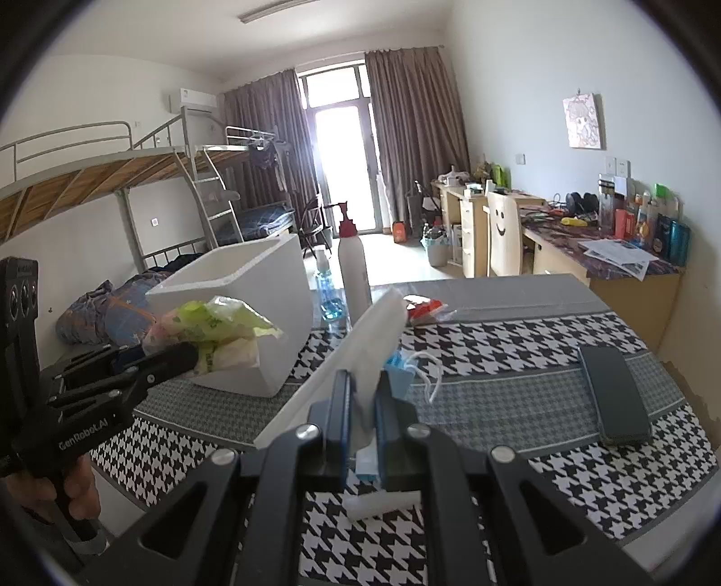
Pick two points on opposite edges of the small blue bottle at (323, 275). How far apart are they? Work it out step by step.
Actual size ≈ 12.5 cm
Opposite edges: (317, 250), (335, 320)
Size in pixels = sqrt((335 - 317)^2 + (320 - 250)^2) = 72 px
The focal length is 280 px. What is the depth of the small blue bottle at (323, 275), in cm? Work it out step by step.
Distance = focal length * actual size / size in pixels = 280 * 12.5 / 72 = 48.6 cm
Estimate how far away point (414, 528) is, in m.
0.165
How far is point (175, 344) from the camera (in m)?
0.151
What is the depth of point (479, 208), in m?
1.588
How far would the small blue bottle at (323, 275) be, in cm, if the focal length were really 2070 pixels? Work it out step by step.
Distance = focal length * actual size / size in pixels = 2070 * 12.5 / 72 = 359.4 cm
